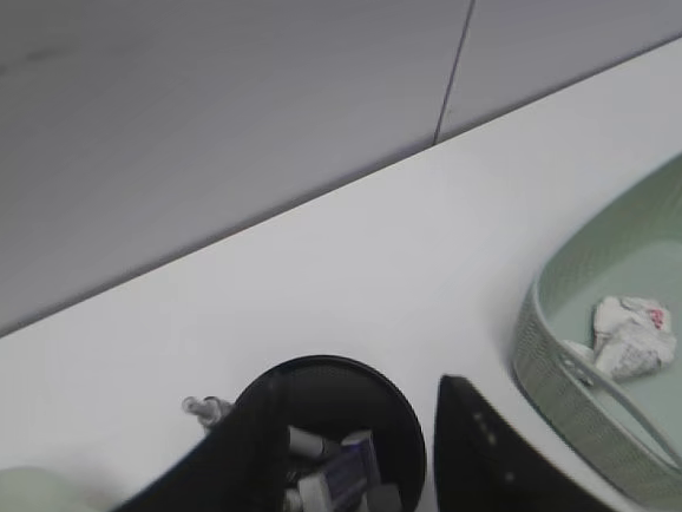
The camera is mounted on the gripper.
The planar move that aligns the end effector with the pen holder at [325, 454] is 1.3 cm to the left and 8.5 cm down.
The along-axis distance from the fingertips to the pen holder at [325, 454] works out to 9.1 cm.
